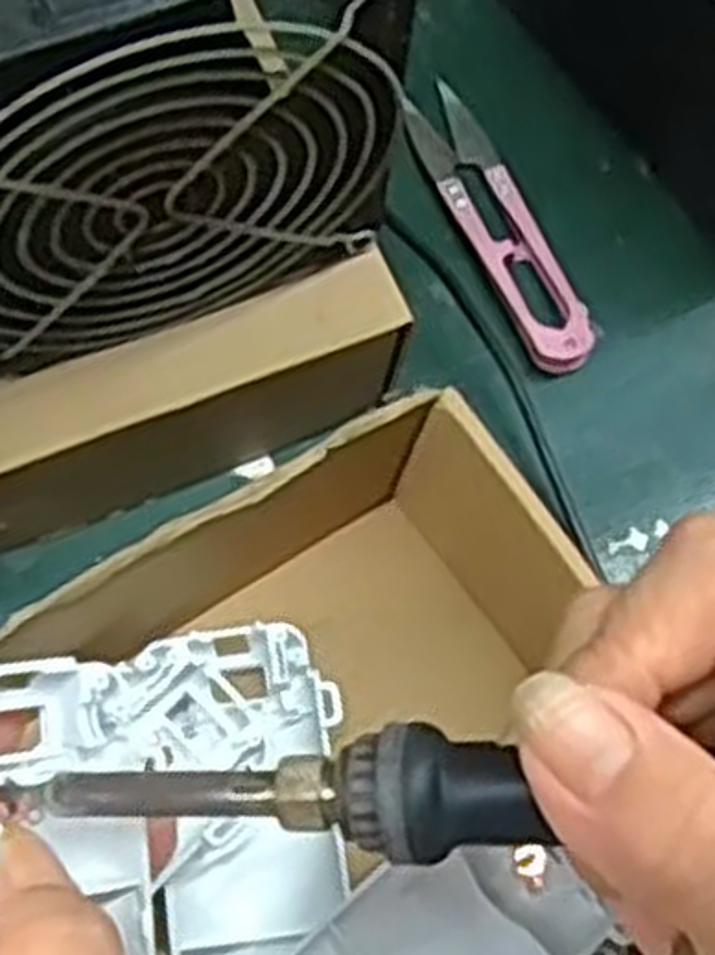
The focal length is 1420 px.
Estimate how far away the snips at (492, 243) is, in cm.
43.1
